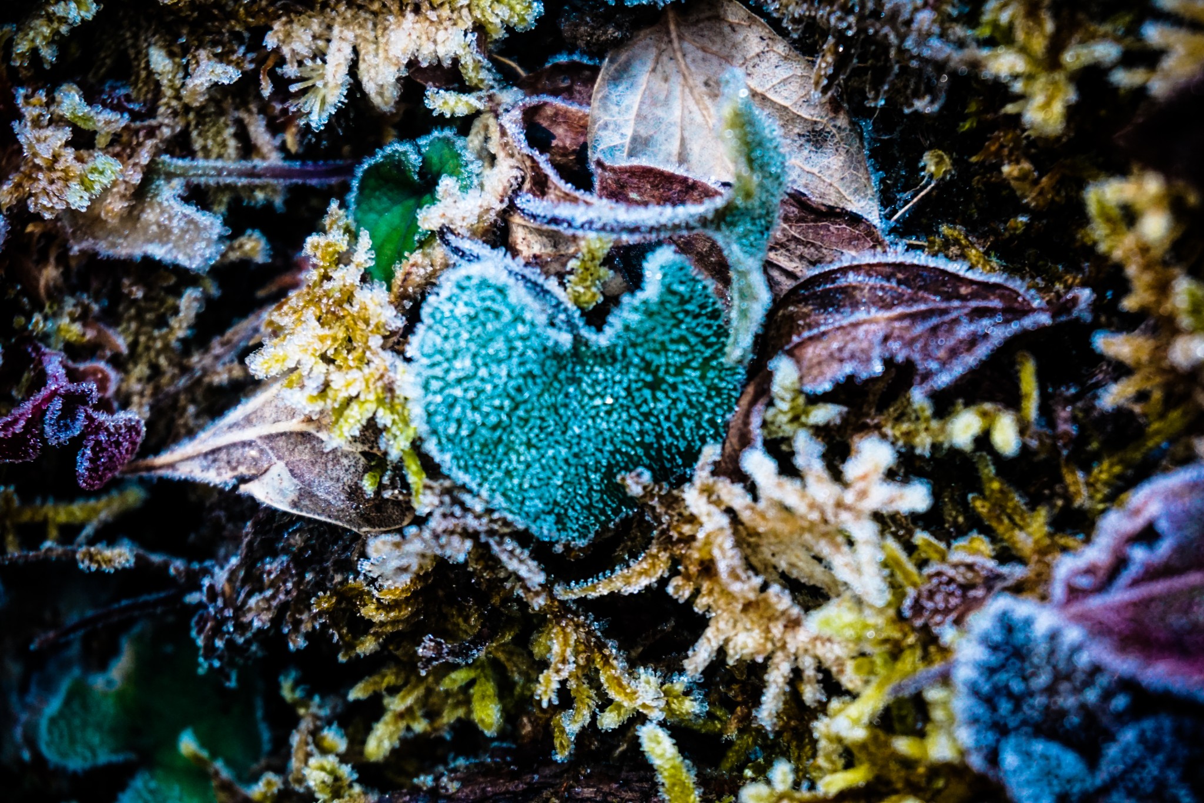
Question: Would the maroon leaf at column 884, row 329 be more than 10 cm from the camera in this shot?
Answer: No.

Question: Say the depth of the translucent dried leaf at column 281, row 465. (in cm) Just the number.
Answer: 7.9

Question: camera to the point at column 150, row 23 distance pls
(in cm) Just the number.
Answer: 8.5

Question: Is the point at column 958, row 566 more distant from the camera than 5 cm?
Answer: Yes.

Question: Give me the range from the camera to the point at column 224, row 149. (in cm) Just the number.
Answer: 8.8

